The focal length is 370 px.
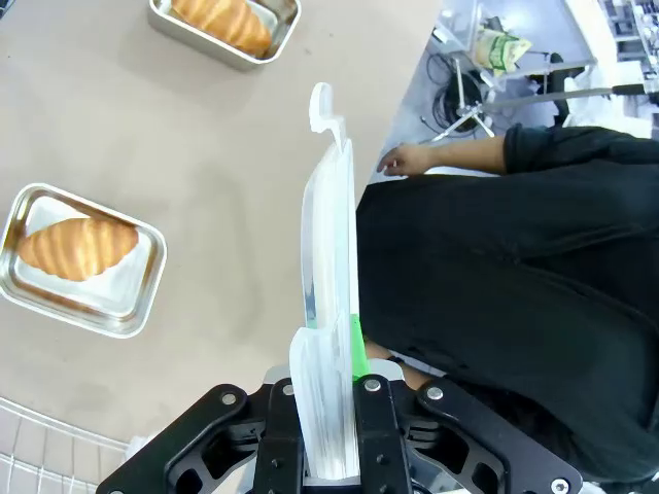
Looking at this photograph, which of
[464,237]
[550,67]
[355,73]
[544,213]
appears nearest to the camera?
[544,213]

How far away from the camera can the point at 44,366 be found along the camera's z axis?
1.150ft

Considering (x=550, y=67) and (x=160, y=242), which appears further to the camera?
(x=550, y=67)

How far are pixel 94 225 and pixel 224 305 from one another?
19.9cm

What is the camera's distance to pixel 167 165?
417mm

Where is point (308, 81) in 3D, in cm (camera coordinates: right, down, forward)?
(-3.0, -25.2, 50.5)

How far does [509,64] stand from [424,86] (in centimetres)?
50.8

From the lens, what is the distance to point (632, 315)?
1.020 ft

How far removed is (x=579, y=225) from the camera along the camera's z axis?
37.5cm

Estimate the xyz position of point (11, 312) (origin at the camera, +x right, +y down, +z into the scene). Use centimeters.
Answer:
(-37.3, 6.6, 32.4)

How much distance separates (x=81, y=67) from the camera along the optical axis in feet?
1.11

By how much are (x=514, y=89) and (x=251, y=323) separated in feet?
7.91

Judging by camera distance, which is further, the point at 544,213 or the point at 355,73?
the point at 355,73

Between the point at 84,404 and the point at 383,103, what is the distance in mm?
630

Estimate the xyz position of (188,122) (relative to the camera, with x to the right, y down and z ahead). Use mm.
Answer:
(-174, -164, 424)

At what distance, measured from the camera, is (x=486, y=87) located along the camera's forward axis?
1.97 m

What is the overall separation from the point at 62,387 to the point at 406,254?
0.51 metres

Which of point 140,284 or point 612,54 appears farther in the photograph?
point 612,54

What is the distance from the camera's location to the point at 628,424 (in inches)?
11.45

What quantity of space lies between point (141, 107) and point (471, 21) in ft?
6.96

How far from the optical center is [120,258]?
0.38 meters

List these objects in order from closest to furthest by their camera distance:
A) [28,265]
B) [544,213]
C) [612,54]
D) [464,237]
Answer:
[28,265] → [544,213] → [464,237] → [612,54]

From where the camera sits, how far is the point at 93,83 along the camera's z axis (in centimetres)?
35.0
